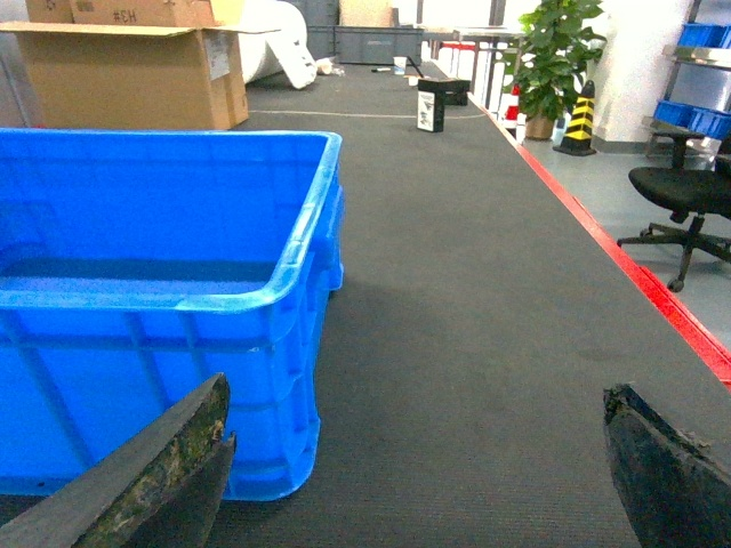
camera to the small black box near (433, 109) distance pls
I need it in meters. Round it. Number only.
1.22
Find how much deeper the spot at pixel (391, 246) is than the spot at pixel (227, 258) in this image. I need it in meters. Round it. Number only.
0.09
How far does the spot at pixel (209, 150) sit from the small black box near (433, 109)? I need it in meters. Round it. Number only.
0.87
